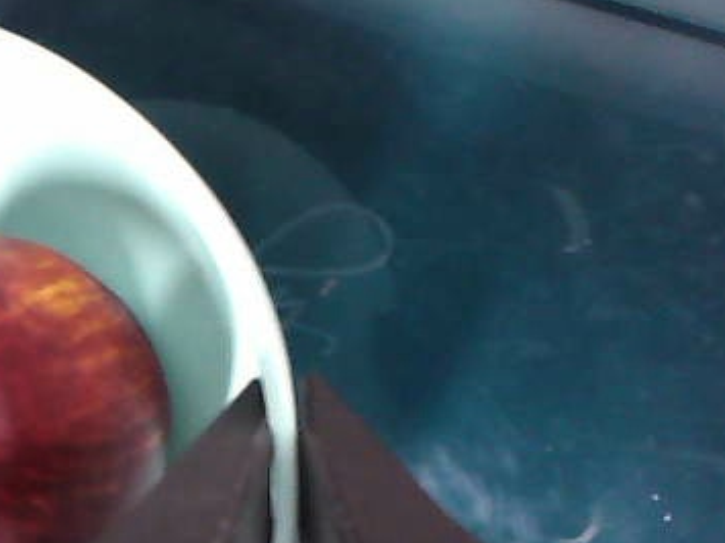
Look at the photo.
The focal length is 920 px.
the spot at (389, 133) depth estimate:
16.1 cm
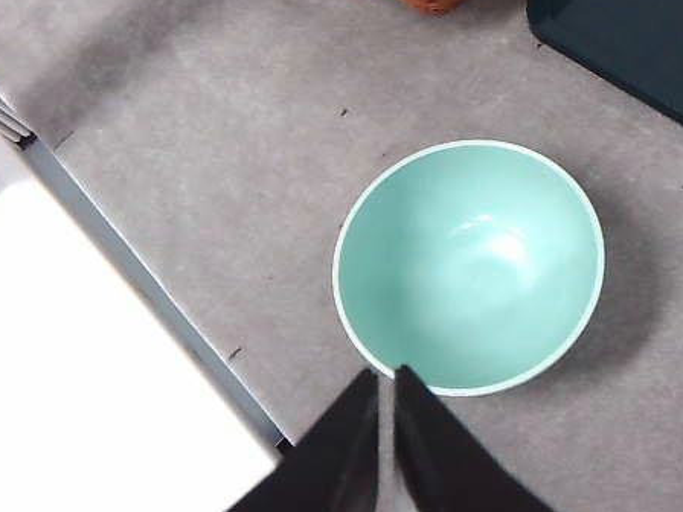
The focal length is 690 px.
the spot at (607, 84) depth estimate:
36.3 cm
